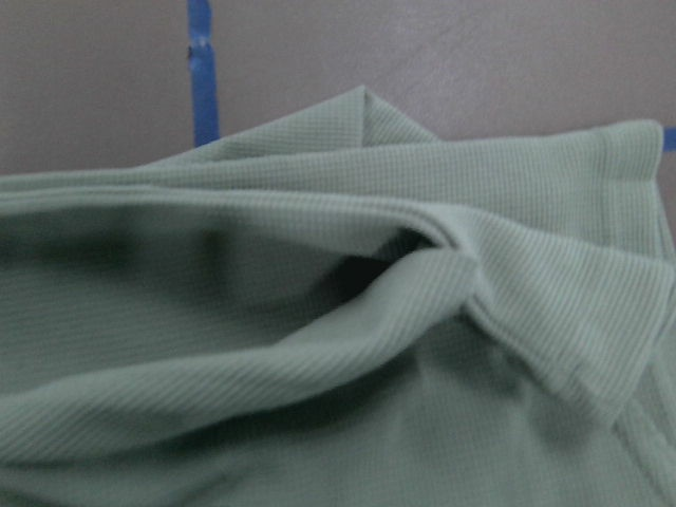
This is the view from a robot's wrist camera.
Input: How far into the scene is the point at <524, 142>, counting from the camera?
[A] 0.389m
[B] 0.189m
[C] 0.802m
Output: [B]
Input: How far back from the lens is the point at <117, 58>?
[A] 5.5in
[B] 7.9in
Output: [B]
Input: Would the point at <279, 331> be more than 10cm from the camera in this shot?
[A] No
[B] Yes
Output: [B]
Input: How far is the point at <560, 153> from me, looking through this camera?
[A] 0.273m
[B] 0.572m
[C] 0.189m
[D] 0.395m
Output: [C]
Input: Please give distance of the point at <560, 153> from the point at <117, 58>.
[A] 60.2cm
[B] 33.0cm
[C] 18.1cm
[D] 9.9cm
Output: [C]
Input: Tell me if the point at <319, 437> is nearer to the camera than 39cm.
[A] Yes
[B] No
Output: [A]
